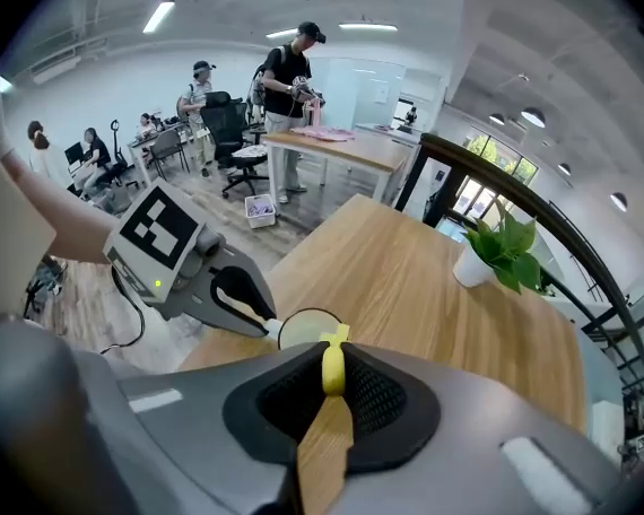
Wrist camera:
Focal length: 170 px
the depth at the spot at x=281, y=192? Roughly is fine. approximately 1.81 m
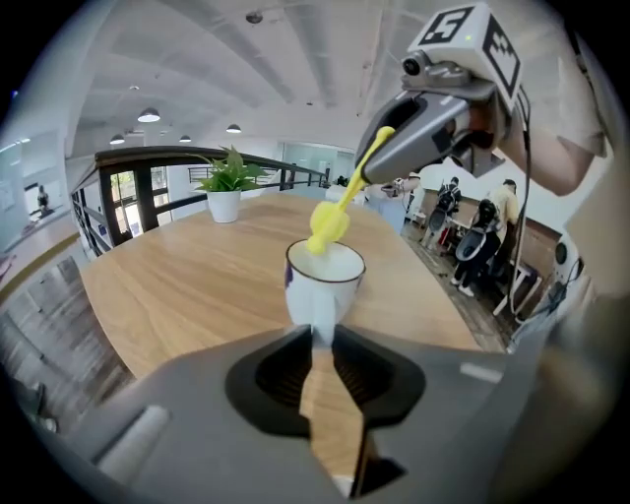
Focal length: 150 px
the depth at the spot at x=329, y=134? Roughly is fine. approximately 4.64 m
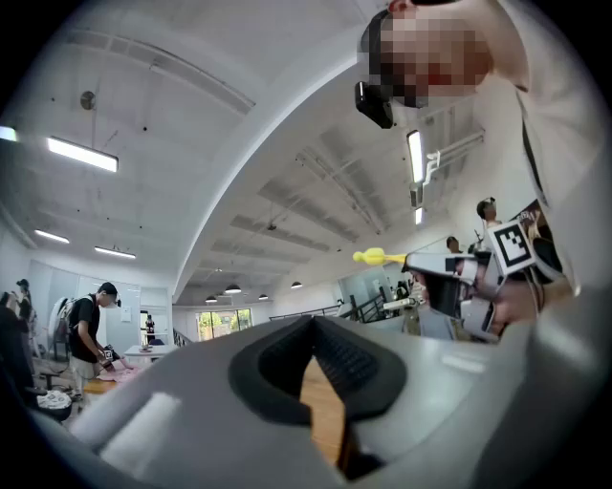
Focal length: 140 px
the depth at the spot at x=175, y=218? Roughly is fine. approximately 2.75 m
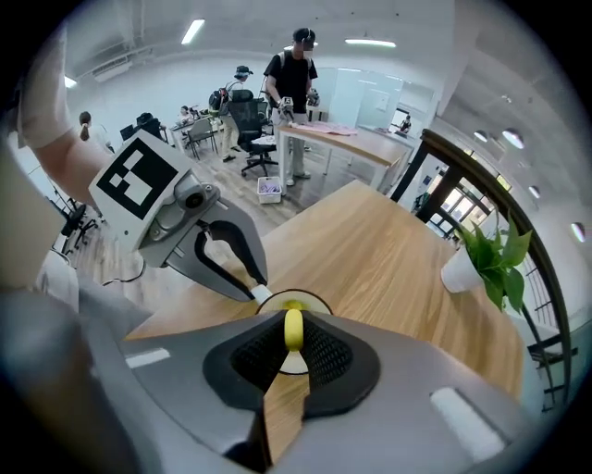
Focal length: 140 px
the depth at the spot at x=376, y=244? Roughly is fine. approximately 0.30 m
